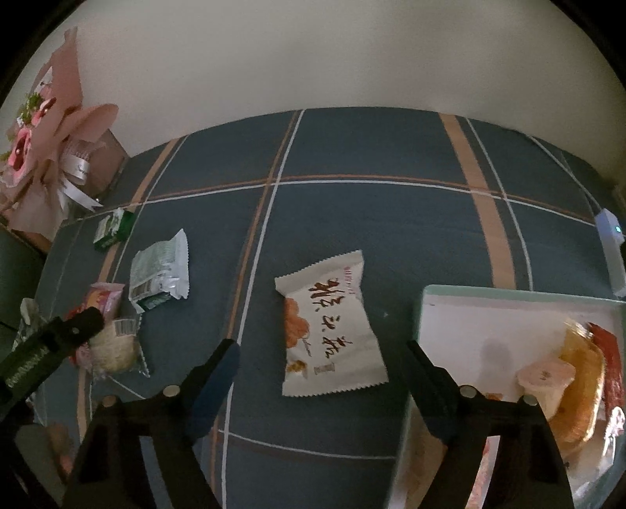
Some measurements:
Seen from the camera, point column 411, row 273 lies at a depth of 17.1 centimeters.
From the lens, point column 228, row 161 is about 25.8 centimeters away.
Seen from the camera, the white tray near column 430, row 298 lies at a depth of 14.8 centimeters.
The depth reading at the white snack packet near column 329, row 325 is 14.9 centimeters.
